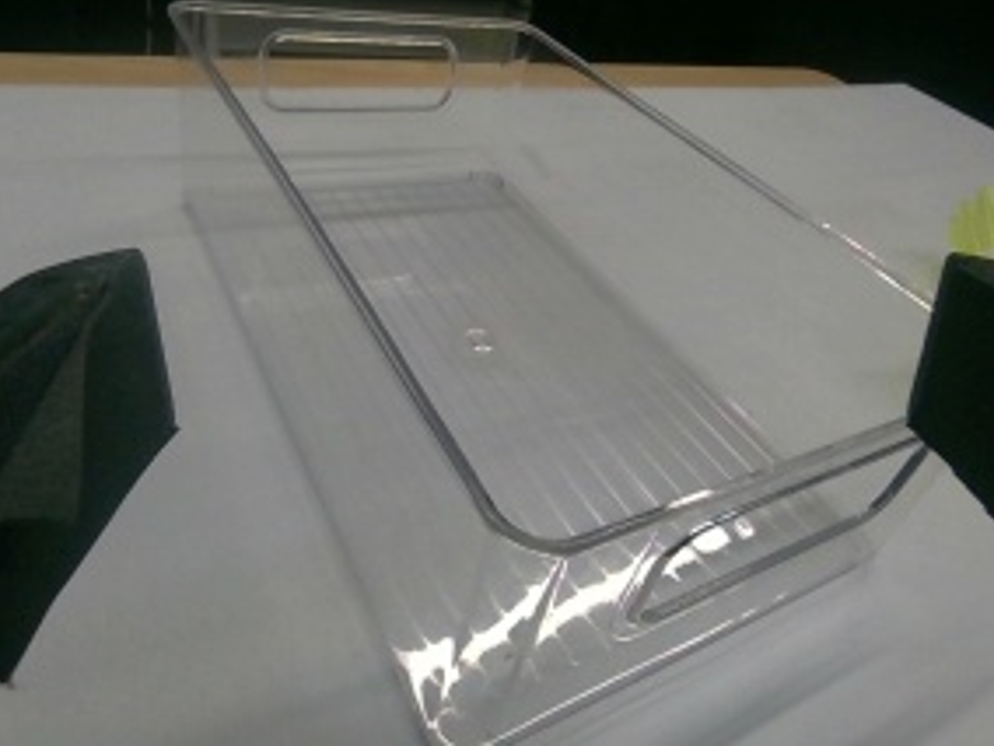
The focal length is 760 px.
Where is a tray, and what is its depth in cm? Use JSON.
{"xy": [586, 351], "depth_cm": 28.9}
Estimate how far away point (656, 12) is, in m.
1.436
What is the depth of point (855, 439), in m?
0.157
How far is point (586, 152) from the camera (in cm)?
32.4
